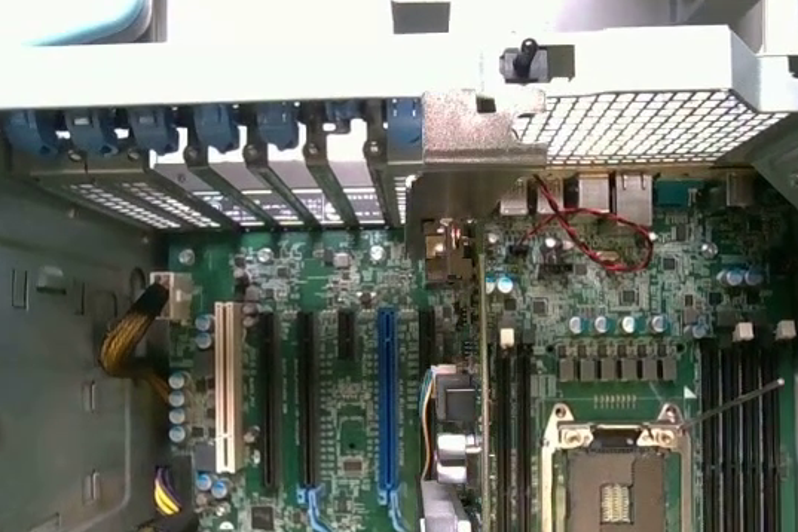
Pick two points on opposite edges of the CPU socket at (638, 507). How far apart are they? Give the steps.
Physical size: about 7.5 cm
Edges: (543, 507), (691, 507)
Size in the image = 691 - 543 = 148 px
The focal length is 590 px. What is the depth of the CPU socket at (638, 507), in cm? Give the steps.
Distance = focal length * physical size / size in the image = 590 * 7.5 / 148 = 29.9 cm
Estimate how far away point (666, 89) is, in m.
0.151
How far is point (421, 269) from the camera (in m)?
0.304
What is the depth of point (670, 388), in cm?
29.8
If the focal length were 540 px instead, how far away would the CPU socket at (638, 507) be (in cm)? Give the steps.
Distance = focal length * physical size / size in the image = 540 * 7.5 / 148 = 27.4 cm
